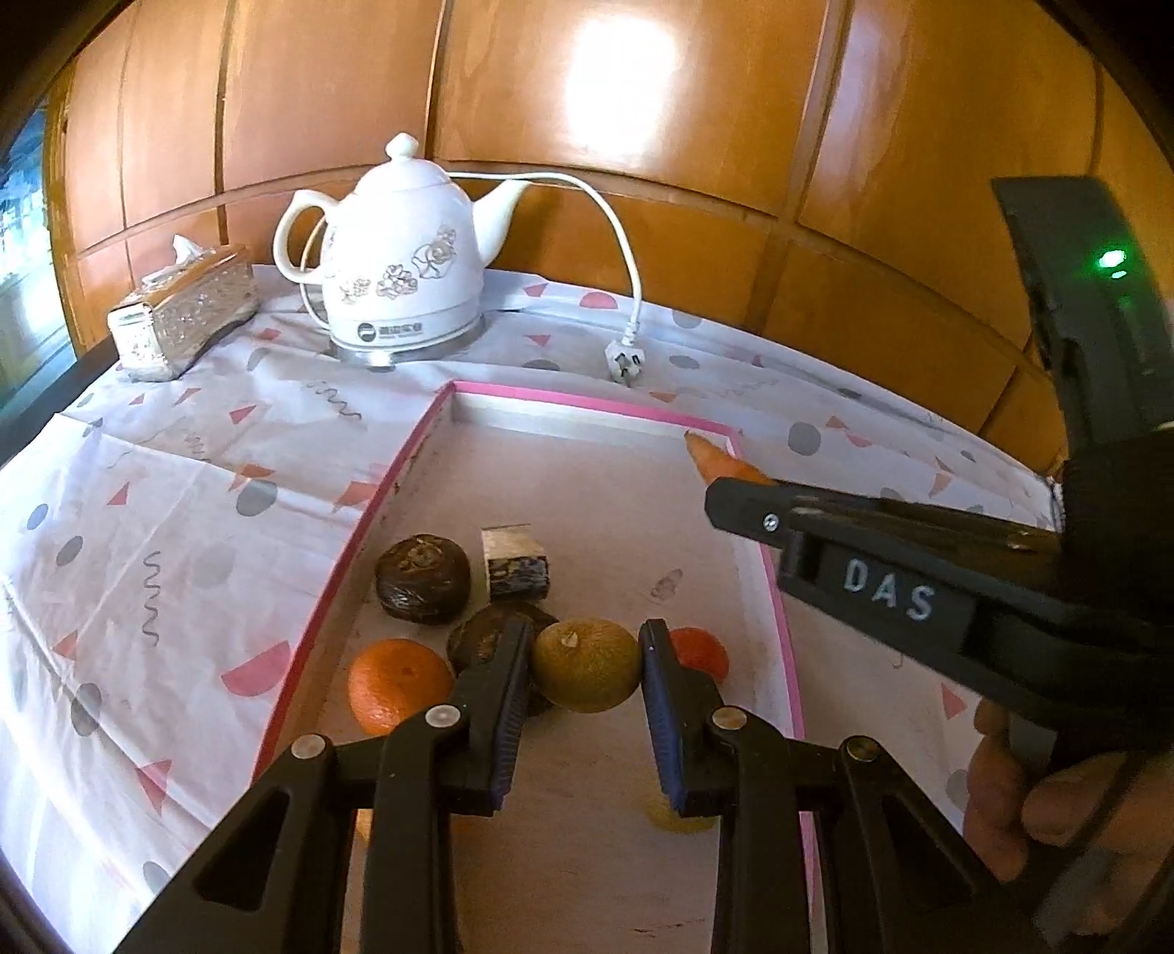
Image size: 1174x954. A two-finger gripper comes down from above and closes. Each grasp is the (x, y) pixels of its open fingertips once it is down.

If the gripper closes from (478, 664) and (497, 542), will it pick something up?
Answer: No

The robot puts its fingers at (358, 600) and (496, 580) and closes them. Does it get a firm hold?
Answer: No

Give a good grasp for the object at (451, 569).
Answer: [[430, 525], [431, 672]]

